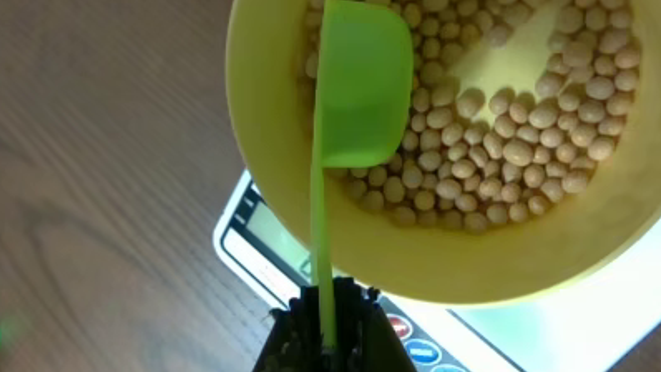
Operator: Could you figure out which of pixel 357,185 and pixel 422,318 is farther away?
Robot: pixel 422,318
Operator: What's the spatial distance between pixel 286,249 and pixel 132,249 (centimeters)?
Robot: 11.2cm
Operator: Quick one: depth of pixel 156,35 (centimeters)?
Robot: 26.4cm
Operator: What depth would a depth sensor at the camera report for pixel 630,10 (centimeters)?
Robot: 14.2cm
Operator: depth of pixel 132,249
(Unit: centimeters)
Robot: 29.9cm
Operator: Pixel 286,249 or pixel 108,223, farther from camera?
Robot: pixel 108,223
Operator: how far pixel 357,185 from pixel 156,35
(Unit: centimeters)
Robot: 15.2cm
